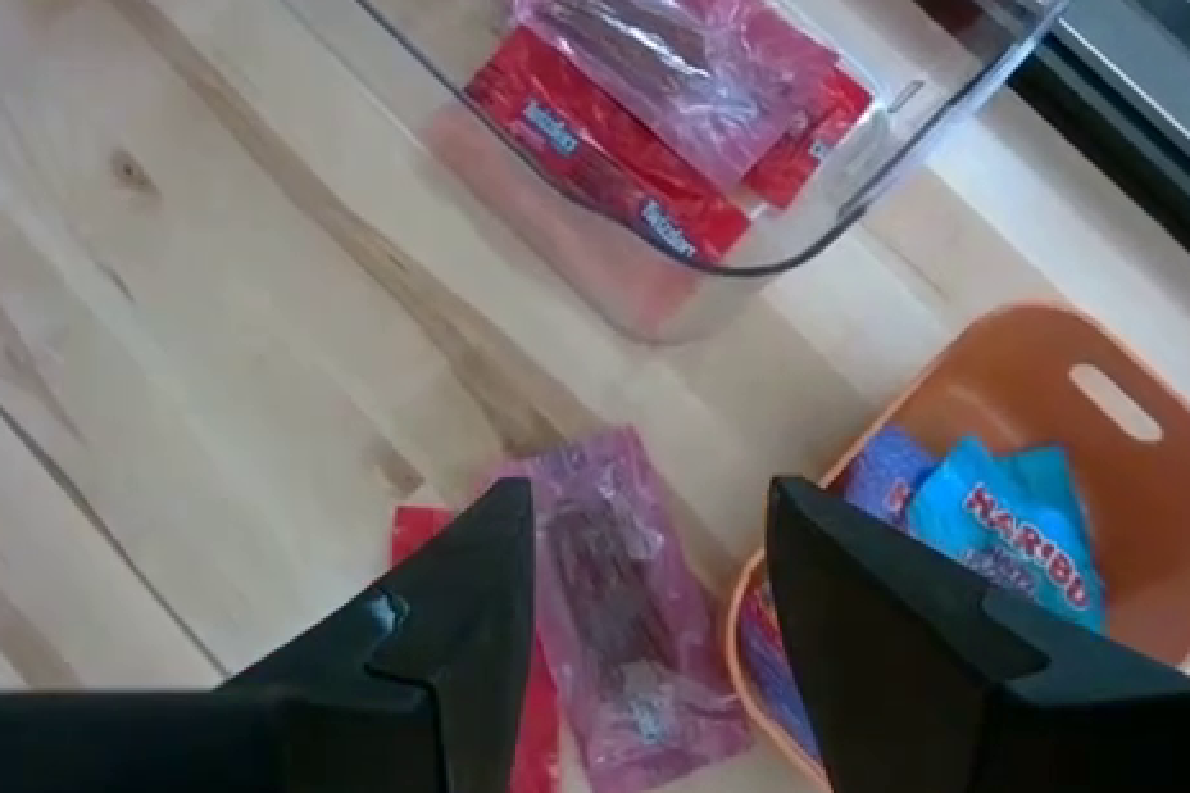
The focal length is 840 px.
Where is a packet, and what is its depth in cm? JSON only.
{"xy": [624, 604], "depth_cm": 27.3}
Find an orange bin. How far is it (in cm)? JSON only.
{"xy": [1034, 383], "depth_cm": 27.5}
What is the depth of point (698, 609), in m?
0.274
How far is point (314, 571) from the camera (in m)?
0.271
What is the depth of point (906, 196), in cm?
31.9
